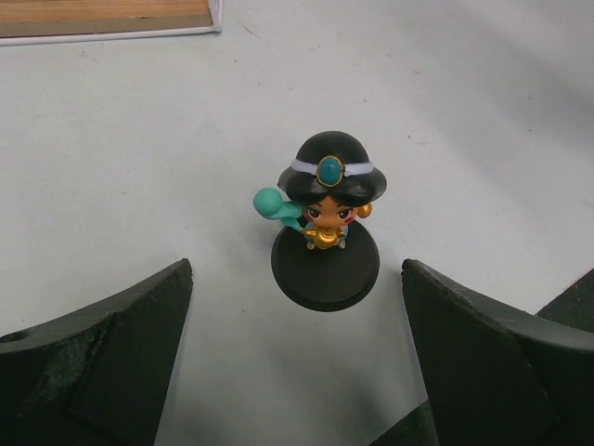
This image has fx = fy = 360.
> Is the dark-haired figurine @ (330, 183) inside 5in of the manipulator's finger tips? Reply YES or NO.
YES
